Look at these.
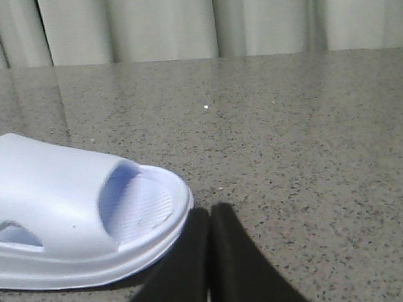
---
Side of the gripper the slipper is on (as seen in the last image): left
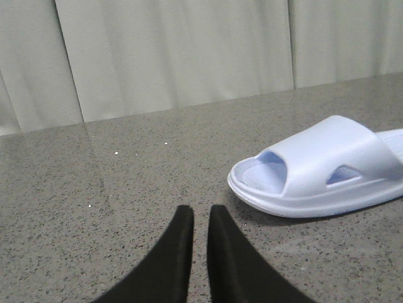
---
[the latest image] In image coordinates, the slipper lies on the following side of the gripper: right.
